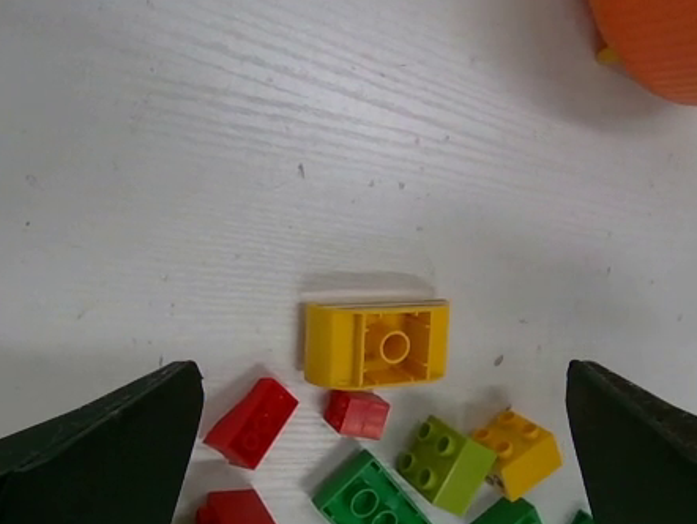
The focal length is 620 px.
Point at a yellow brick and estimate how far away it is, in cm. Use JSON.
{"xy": [527, 449], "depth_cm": 27.8}
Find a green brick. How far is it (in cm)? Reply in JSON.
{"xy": [358, 499], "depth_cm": 26.7}
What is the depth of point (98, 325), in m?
0.212
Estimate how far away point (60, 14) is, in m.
0.190
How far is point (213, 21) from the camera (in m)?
0.211
